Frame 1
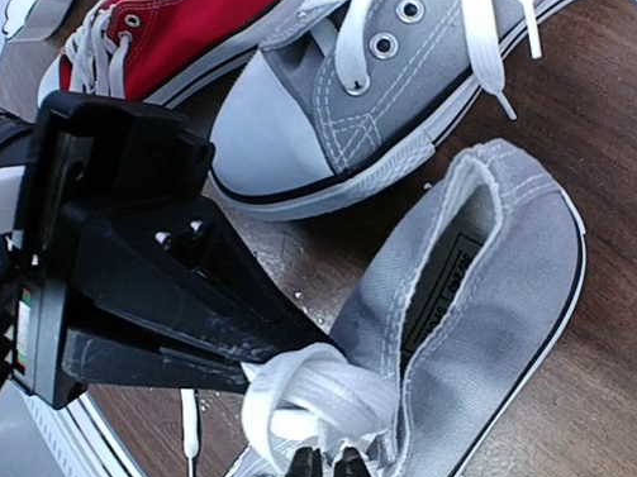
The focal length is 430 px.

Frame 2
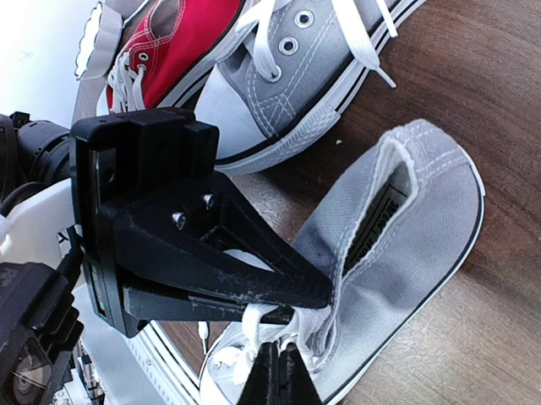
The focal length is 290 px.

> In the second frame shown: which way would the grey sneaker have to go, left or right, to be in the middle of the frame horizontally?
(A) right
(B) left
(B) left
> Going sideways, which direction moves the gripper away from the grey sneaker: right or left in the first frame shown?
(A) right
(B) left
(B) left
